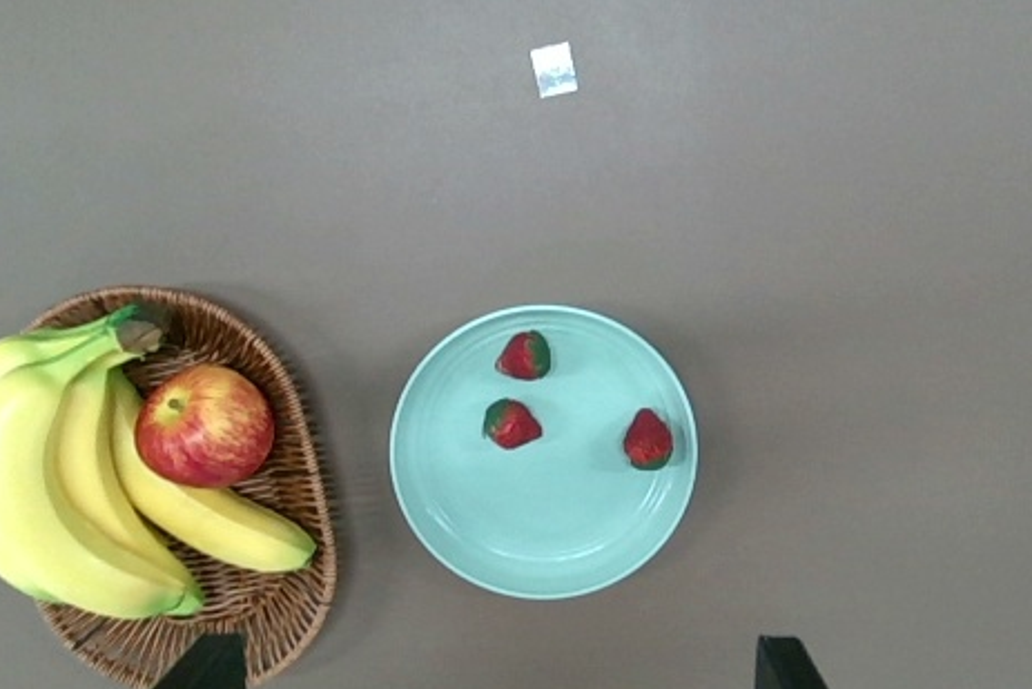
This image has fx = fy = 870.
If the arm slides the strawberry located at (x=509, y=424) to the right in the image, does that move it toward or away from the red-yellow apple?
away from
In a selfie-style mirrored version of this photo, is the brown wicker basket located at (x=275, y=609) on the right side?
yes
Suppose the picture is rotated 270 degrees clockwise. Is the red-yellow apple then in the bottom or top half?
bottom
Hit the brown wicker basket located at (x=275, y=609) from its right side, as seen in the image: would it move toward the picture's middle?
no
